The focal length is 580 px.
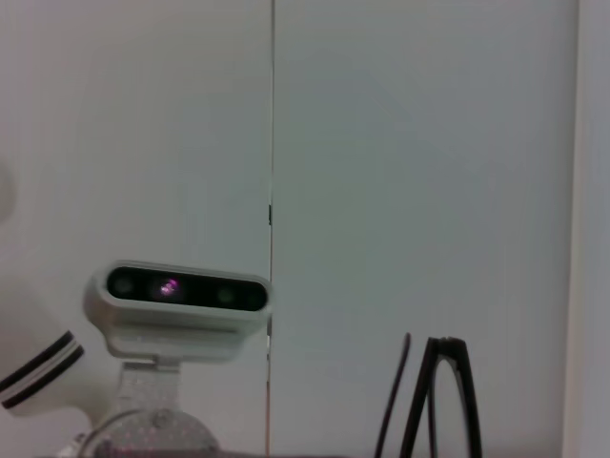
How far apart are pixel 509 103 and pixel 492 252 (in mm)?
185

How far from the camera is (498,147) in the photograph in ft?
2.346

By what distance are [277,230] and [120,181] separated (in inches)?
7.04

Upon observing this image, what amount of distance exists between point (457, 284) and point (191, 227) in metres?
0.328

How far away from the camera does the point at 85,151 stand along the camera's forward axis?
619mm

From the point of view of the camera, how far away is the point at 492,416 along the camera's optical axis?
28.77 inches

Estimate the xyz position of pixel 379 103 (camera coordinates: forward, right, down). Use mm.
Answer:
(679, 80, -149)

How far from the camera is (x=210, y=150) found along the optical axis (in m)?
0.642

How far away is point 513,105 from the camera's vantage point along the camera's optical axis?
71.8 cm

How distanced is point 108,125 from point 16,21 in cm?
13.9

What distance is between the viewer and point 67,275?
2.037 ft

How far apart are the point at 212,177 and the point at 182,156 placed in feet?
0.130

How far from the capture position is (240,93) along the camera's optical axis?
646mm

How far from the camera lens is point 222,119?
0.643m

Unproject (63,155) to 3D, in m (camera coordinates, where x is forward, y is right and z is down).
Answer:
(0.616, -0.262, -0.080)

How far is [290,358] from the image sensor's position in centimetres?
67.3

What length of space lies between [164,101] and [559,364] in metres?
0.582

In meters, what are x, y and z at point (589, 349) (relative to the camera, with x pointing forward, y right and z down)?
(0.714, 0.341, 0.146)
